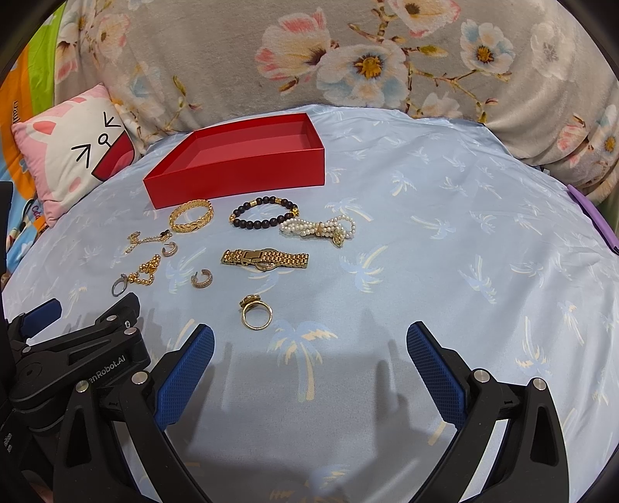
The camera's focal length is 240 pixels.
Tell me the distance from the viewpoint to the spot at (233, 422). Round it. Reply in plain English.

From the viewpoint of this photo, the spot at (233, 422) is 4 inches away.

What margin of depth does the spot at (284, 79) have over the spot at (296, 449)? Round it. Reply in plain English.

Relative to the spot at (296, 449), the spot at (284, 79) is further back by 14 inches.

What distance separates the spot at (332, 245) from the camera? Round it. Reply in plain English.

From the viewpoint of this photo, the spot at (332, 245) is 8 inches away.

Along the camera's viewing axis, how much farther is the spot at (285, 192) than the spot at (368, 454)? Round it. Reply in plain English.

Depth-wise, the spot at (285, 192) exceeds the spot at (368, 454) by 8 inches.

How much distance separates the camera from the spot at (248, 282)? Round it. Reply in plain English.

Along the camera's viewing axis, the spot at (248, 282) is 7 inches out.

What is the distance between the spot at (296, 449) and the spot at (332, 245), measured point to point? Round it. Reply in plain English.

Measured in 3D, the distance from the spot at (296, 449) to the spot at (332, 245) is 6 inches.

